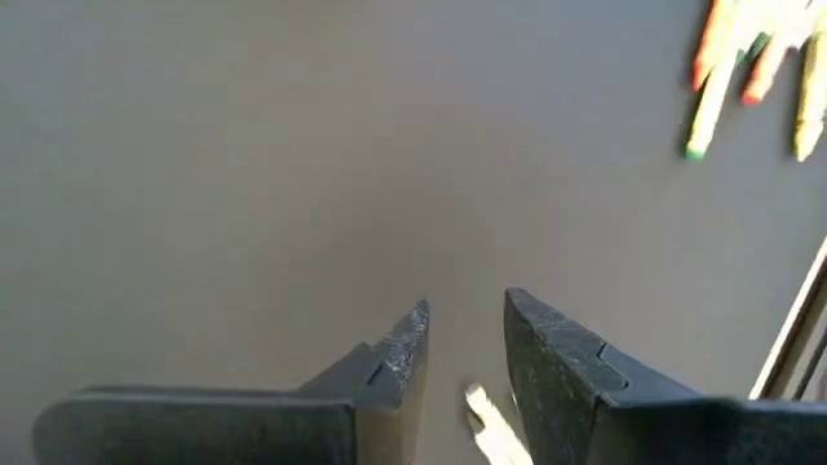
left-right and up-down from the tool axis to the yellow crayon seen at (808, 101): Right: 203 mm / up: 48 mm.
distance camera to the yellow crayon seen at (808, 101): 227 mm.
